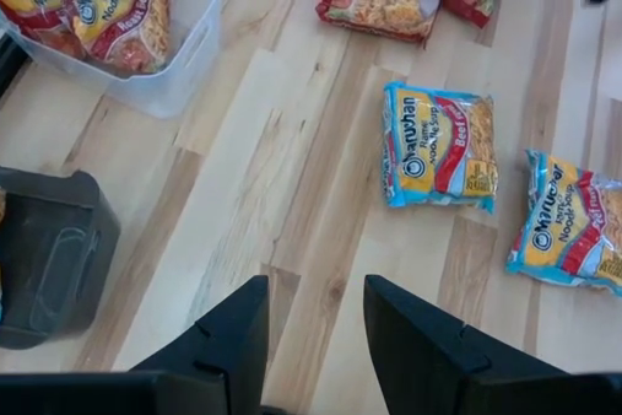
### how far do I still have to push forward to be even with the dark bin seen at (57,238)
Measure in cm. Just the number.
25.3

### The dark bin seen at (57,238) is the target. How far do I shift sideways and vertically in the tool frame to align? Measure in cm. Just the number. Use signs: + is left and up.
[+22.4, -8.6]

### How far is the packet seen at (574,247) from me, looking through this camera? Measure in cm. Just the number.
38.0

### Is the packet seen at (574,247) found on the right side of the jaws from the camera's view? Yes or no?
yes

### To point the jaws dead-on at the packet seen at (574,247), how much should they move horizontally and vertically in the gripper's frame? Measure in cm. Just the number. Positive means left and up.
[-27.5, -9.5]

